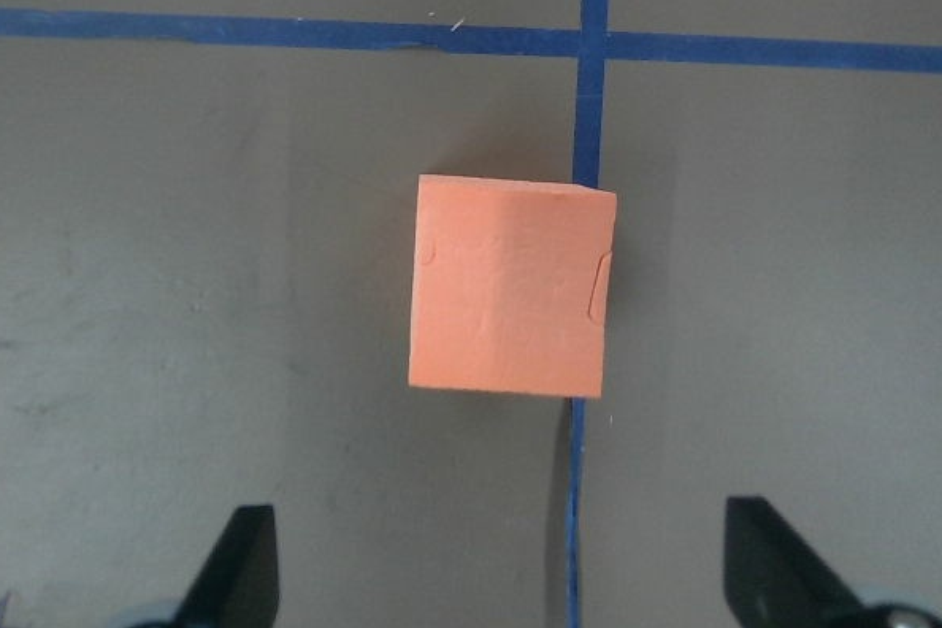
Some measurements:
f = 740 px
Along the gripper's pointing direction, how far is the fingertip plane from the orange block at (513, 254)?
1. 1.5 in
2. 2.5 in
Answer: 2
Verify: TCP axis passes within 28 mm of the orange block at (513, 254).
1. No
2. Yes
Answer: 1
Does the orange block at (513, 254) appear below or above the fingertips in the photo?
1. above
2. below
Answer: 1
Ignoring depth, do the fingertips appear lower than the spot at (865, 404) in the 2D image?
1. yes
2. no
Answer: 1
